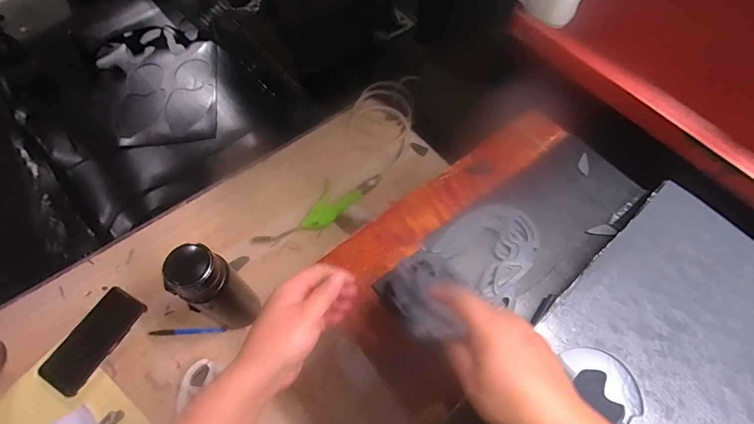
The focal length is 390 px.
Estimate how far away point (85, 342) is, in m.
0.648
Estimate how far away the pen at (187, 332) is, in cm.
66.2
